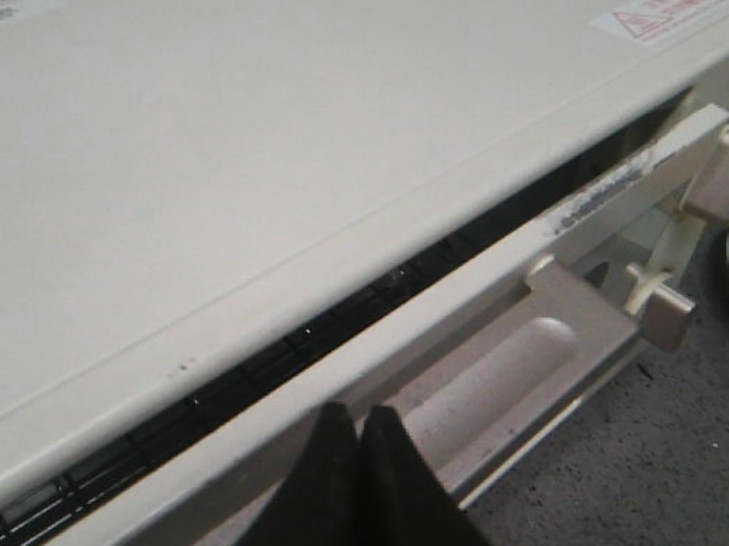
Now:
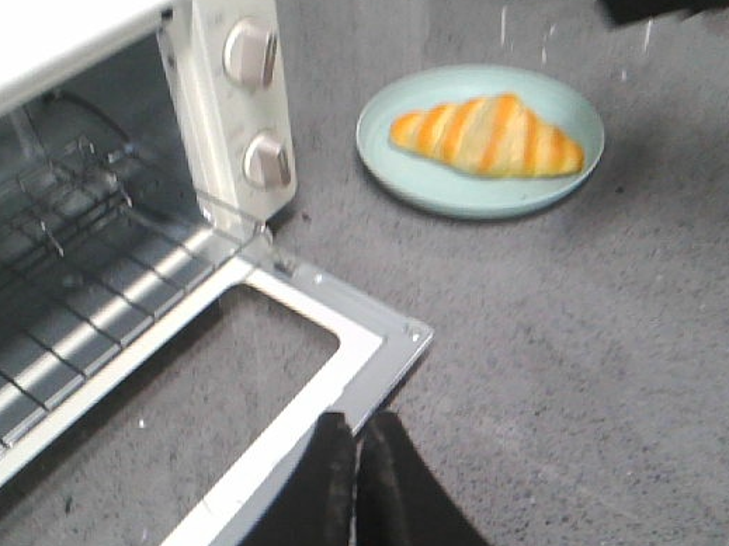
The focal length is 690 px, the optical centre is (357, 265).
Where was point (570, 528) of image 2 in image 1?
out of view
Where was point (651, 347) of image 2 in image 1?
out of view
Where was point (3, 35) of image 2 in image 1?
[405, 113]
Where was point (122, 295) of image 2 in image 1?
hidden
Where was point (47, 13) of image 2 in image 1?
[468, 79]
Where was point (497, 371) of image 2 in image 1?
out of view
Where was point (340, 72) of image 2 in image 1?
hidden
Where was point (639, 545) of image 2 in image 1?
out of view
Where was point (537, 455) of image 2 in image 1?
out of view
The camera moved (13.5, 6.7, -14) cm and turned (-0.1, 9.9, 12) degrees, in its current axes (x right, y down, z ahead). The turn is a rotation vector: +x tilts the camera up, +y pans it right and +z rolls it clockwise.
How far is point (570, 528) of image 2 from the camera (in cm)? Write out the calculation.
In image 1: out of view, so can't triangulate
Depth ≈ 35.4 cm
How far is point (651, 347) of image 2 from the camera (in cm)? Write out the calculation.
In image 1: out of view, so can't triangulate
Depth ≈ 43.3 cm
